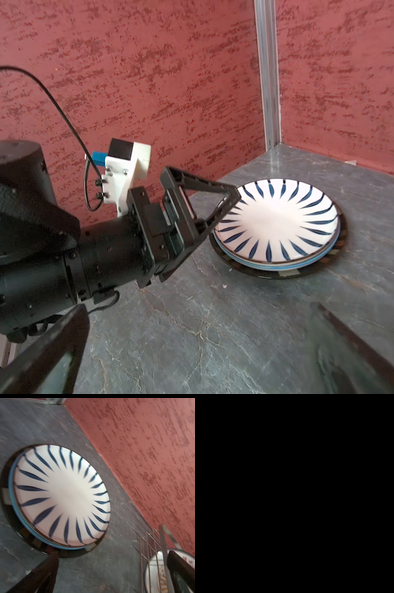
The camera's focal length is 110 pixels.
**distance gripper fingertips→the dark-rimmed plate located at 8,515? No need to be exact.**
141 millimeters.

